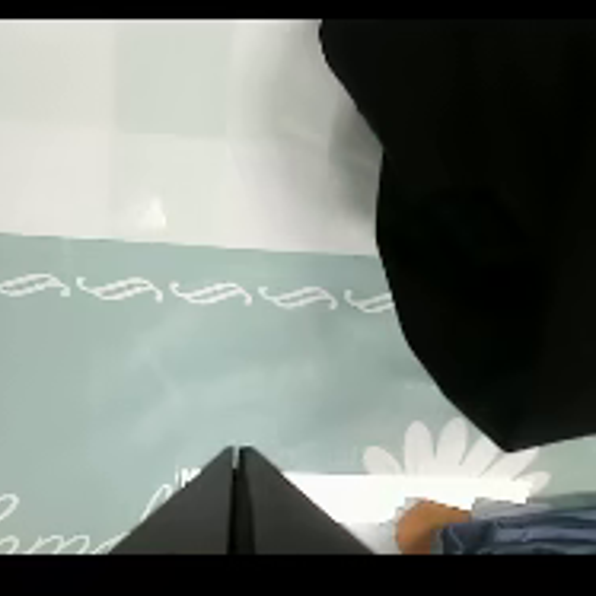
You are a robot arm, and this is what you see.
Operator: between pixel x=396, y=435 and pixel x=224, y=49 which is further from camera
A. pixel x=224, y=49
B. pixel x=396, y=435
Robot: B. pixel x=396, y=435
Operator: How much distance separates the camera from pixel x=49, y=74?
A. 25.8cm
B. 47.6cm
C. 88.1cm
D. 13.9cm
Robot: A. 25.8cm
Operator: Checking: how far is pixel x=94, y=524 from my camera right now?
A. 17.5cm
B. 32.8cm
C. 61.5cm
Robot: B. 32.8cm
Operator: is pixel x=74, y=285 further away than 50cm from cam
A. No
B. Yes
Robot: A. No
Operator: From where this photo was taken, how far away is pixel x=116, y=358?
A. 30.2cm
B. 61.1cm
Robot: A. 30.2cm
